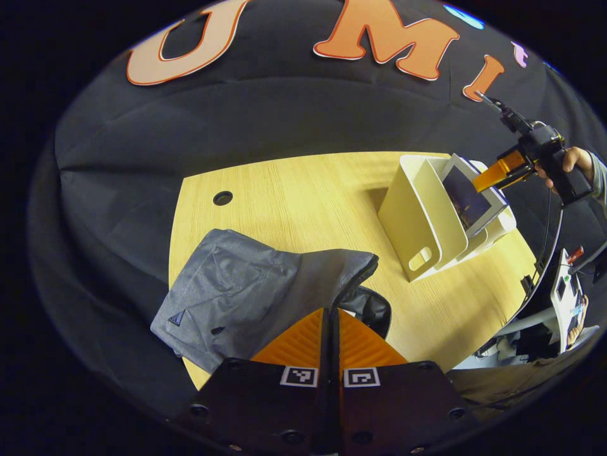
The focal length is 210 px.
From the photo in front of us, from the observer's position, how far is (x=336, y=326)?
10.7 centimetres

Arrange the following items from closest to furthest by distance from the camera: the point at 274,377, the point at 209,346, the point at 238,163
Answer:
the point at 274,377 < the point at 209,346 < the point at 238,163

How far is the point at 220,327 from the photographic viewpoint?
315 mm

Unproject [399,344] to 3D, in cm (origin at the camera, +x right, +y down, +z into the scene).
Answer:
(19.2, 27.5, 31.9)

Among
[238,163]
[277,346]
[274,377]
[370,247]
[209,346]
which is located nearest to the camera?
[274,377]

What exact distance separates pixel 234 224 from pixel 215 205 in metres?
0.103

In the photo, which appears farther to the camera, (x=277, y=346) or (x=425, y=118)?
(x=425, y=118)

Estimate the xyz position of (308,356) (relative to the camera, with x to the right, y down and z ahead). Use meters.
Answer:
(0.000, 0.070, 0.079)

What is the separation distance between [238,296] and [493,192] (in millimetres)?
557

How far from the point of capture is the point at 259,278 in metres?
0.383

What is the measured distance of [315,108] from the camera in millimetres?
467

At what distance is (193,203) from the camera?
545 mm

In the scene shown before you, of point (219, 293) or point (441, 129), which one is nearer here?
point (219, 293)

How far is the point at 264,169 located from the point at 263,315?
0.493 metres

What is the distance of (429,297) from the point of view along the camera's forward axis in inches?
14.90

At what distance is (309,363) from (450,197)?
0.488 meters

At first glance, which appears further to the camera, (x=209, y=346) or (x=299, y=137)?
(x=299, y=137)

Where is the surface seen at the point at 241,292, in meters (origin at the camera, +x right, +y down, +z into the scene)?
(-0.123, 0.140, 0.364)

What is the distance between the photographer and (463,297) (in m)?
0.369

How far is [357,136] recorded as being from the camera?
0.596 metres

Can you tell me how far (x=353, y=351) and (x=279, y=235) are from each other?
407mm

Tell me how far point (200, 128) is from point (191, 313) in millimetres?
505

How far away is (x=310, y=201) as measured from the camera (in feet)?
1.786
